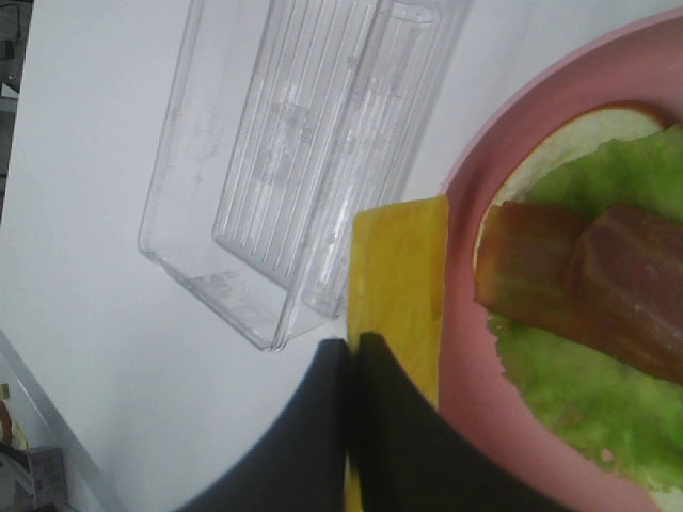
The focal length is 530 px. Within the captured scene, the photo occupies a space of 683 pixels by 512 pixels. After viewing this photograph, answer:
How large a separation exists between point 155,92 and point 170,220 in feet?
0.376

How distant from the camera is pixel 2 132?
259.3 centimetres

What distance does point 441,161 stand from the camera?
0.259 m

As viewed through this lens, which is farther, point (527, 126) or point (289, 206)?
point (289, 206)

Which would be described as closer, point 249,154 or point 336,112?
point 336,112

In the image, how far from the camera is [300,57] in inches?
12.37

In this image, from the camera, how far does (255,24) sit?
33.6 centimetres

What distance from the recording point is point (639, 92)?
196mm

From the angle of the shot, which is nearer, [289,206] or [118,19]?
[289,206]

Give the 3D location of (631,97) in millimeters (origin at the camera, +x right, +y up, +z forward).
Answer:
(107, 51, 198)

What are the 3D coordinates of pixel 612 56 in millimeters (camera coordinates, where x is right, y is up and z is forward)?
(95, 63, 189)

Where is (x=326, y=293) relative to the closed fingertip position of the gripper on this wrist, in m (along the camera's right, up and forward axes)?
(-0.009, -0.001, 0.181)

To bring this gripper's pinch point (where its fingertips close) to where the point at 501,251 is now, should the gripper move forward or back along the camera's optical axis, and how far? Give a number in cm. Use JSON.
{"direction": "forward", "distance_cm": 8.4}

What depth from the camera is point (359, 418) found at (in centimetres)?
10.0

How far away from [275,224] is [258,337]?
8.4cm

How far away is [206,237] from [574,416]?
25.3 centimetres

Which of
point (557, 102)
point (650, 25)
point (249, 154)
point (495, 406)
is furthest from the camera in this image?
point (249, 154)

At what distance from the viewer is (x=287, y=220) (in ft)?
1.052

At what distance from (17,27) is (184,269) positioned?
115.32 inches

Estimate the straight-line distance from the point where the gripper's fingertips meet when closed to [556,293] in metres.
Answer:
0.106

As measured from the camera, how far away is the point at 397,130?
0.273 metres

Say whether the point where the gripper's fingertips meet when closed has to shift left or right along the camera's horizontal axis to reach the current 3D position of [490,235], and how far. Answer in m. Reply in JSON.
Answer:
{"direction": "right", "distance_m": 0.057}

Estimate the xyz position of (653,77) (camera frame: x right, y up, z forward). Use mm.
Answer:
(111, 57, 192)

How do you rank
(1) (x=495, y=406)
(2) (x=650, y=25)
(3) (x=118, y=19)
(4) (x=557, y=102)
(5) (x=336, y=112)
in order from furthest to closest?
(3) (x=118, y=19), (5) (x=336, y=112), (1) (x=495, y=406), (4) (x=557, y=102), (2) (x=650, y=25)

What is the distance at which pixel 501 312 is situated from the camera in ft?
0.676

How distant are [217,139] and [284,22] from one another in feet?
0.287
